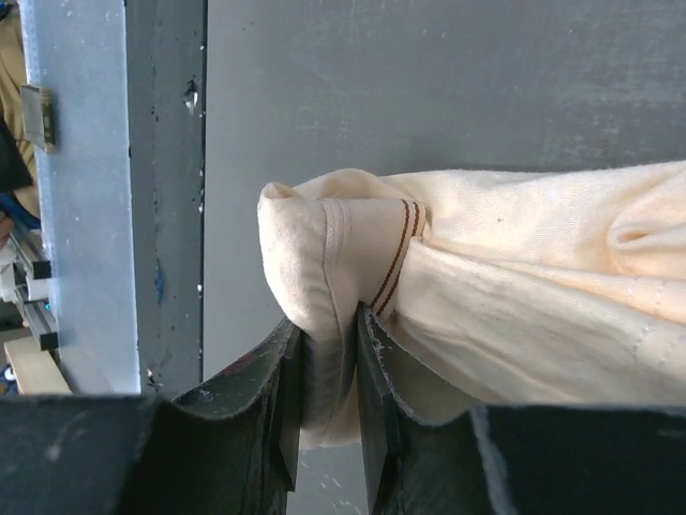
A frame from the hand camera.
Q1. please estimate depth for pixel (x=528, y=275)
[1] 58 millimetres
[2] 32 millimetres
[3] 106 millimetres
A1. [3]

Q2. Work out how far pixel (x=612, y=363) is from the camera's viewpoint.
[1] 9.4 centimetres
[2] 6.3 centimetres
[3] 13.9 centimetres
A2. [1]

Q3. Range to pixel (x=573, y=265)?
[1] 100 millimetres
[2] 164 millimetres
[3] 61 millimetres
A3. [1]

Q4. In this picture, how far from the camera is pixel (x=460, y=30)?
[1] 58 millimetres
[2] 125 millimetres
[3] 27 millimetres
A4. [2]

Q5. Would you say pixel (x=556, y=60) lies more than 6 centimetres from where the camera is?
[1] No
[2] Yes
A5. [2]

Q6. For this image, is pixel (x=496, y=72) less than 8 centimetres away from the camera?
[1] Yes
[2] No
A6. [2]

